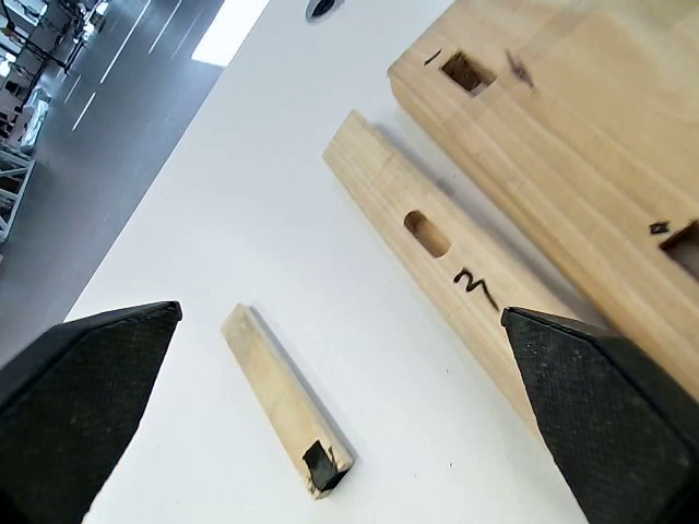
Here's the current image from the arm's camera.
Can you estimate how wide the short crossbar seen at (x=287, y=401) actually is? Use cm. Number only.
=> 2.7
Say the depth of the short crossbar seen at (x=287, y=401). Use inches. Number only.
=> 7.3
